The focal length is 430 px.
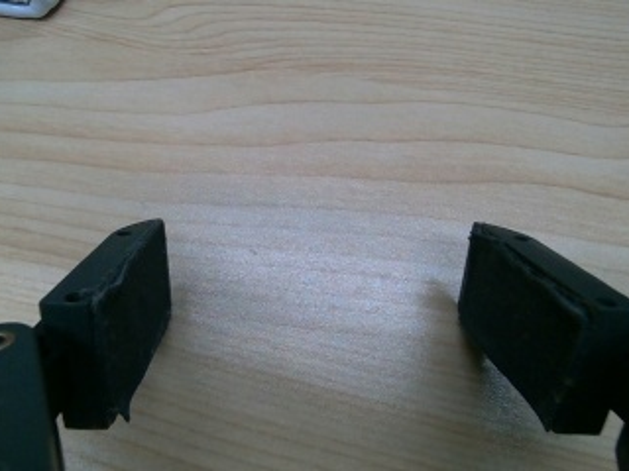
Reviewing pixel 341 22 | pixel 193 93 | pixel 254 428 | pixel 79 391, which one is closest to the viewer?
pixel 79 391

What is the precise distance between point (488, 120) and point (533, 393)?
0.302ft

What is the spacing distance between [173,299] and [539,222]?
0.099 m

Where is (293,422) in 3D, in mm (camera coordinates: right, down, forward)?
(-5, 40, 92)

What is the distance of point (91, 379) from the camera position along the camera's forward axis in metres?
0.063

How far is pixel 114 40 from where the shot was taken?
0.145 meters

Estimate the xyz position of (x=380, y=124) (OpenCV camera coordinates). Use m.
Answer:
(0.020, -0.034, 0.134)

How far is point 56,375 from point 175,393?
0.035 metres

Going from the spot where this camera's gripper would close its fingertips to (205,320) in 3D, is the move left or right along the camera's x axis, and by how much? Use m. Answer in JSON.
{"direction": "left", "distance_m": 0.026}

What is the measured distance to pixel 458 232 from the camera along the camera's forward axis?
0.118 m

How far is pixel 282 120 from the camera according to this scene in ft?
0.434

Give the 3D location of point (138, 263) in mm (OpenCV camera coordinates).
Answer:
(-32, 5, 76)

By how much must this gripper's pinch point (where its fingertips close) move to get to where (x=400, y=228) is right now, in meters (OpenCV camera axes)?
(0.023, -0.008, 0.004)

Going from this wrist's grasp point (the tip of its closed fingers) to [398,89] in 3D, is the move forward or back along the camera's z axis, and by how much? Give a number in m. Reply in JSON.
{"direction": "forward", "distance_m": 0.029}

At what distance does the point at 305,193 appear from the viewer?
120mm

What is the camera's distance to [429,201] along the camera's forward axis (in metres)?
0.122

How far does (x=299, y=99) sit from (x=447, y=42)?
0.195 ft

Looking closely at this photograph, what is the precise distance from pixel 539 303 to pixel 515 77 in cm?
10.5

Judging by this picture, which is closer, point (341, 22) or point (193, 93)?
point (193, 93)

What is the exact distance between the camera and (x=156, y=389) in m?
0.093

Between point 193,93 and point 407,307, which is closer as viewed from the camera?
point 407,307

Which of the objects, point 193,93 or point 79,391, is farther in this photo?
point 193,93

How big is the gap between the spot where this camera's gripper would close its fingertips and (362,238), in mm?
14

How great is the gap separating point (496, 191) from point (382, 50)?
64 millimetres

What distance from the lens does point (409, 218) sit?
0.119m

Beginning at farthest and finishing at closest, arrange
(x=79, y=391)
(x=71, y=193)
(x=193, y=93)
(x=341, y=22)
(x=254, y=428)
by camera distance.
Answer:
1. (x=341, y=22)
2. (x=193, y=93)
3. (x=71, y=193)
4. (x=254, y=428)
5. (x=79, y=391)

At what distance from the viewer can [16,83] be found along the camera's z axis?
0.133 meters
